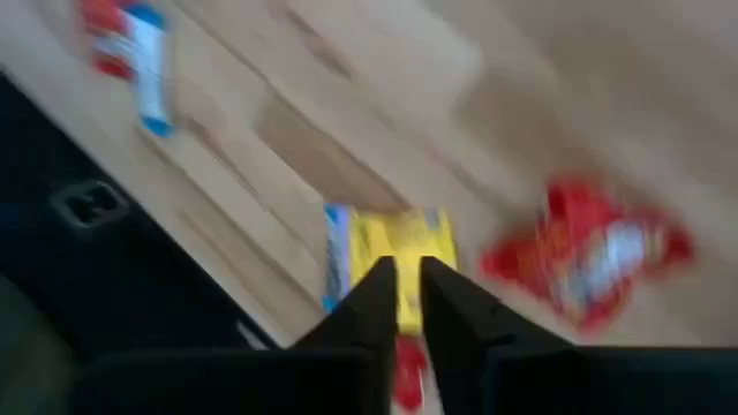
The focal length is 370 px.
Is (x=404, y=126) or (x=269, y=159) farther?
(x=269, y=159)

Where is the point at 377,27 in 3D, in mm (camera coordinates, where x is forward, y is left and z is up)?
(187, -1, 91)

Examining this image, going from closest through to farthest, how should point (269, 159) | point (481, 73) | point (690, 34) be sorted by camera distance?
point (690, 34) < point (481, 73) < point (269, 159)

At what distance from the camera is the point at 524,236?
192mm

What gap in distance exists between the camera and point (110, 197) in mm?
373

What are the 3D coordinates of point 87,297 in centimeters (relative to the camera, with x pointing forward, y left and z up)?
(34.4, 26.8, -8.4)

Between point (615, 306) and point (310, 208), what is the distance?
18.8cm

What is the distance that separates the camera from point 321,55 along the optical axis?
0.21 m

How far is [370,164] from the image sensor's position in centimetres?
22.4

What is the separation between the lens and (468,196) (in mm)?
200

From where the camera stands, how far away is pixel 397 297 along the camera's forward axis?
0.273 feet

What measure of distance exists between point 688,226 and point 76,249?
46.0cm

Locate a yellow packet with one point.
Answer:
(403,256)

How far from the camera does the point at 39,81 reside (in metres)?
0.38

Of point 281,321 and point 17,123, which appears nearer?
point 281,321

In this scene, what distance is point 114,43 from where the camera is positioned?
28.2cm

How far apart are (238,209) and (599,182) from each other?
25.4cm

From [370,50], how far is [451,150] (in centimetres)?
6.7
